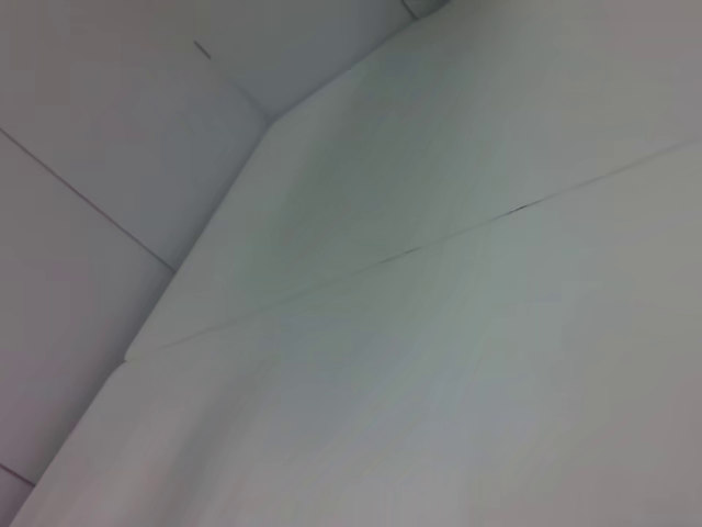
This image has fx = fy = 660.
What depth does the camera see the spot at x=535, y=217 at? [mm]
Around 499 mm.
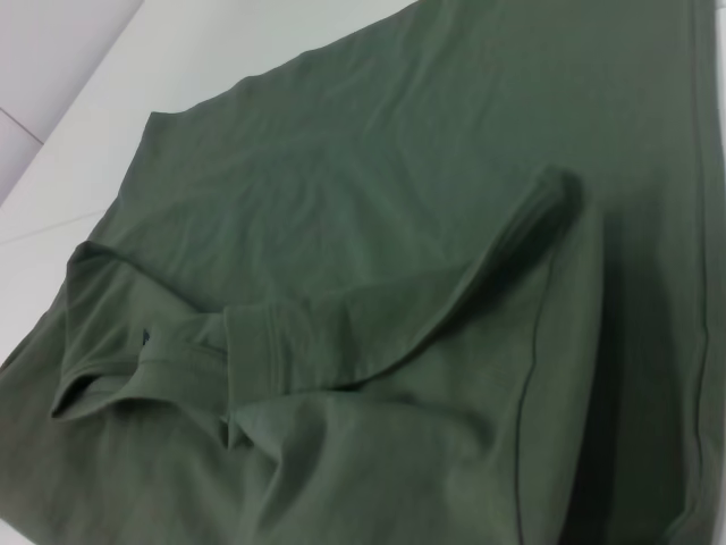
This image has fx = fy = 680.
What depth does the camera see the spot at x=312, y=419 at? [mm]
Around 321 mm.
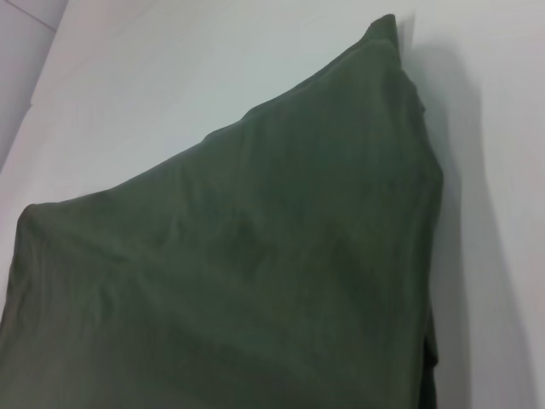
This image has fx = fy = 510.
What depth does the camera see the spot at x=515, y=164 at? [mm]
Around 219 mm.
